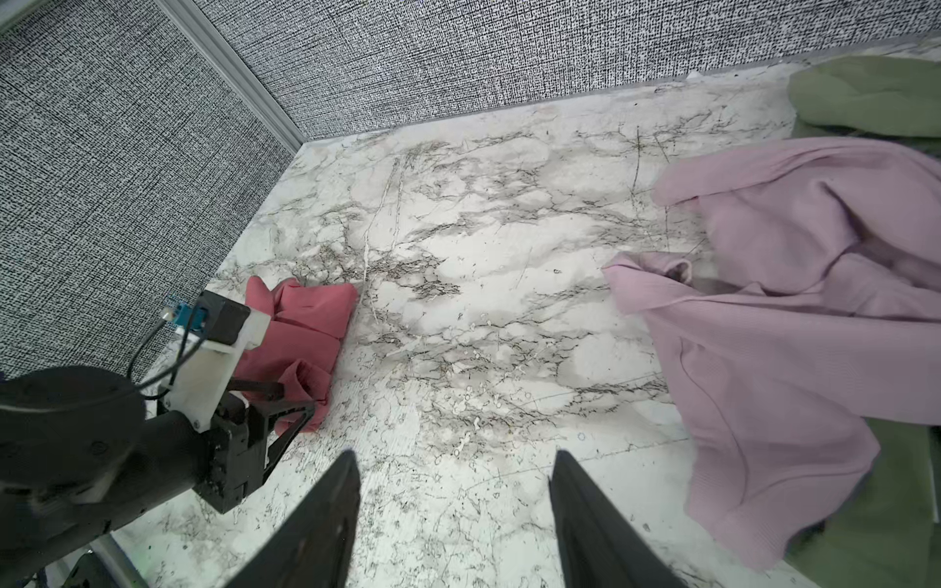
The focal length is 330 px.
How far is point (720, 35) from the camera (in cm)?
39.8
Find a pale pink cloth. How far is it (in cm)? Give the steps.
Position in the image: (790, 314)
Edge pixels: (772, 140), (772, 564)
Apparent span = 564 - 140 = 424 px
Real span ≈ 24.8 cm
Depth = focal length * real span / apparent span = 330 * 24.8 / 424 = 19.3 cm
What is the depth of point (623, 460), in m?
0.253
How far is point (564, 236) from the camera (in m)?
0.374
